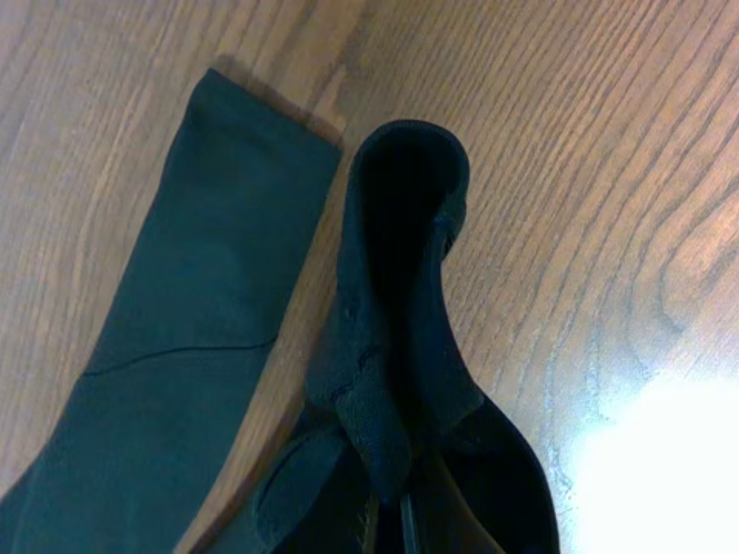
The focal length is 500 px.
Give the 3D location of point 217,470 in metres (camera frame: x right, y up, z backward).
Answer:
(-0.086, -0.110, -0.288)

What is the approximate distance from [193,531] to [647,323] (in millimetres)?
273

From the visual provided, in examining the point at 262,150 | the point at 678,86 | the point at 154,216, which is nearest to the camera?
the point at 678,86

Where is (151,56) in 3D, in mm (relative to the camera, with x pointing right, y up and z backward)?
(-119, 122, -278)

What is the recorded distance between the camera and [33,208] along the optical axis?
314mm

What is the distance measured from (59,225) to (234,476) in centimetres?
18.4

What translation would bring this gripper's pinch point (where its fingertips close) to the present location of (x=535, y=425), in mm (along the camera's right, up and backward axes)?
(74, -35, -135)

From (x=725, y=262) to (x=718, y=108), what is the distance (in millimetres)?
63

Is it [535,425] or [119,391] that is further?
[119,391]

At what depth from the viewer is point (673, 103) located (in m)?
0.200

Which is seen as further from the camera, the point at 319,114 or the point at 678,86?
the point at 319,114

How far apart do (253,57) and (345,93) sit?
0.055 metres

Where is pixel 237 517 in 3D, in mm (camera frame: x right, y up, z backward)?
(-74, -137, -287)

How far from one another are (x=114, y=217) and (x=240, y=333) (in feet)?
0.339

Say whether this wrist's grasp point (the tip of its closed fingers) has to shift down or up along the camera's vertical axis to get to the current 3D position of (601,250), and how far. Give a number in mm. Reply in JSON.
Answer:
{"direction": "up", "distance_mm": 46}

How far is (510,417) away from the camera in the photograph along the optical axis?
233 millimetres

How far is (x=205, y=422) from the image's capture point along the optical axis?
288mm

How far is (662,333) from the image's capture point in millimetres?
209

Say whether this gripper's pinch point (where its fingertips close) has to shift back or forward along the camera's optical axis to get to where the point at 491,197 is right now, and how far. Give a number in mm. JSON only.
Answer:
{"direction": "forward", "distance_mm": 132}

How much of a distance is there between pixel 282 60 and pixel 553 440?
8.96 inches

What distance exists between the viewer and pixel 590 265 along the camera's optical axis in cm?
21.6

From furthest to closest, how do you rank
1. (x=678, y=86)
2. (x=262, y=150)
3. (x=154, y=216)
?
1. (x=154, y=216)
2. (x=262, y=150)
3. (x=678, y=86)

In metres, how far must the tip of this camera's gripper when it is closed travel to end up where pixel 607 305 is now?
0.159

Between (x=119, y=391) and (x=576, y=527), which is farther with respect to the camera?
(x=119, y=391)

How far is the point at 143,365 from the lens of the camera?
0.298 m

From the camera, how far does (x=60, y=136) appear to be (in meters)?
0.302

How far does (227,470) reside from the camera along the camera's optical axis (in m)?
0.286
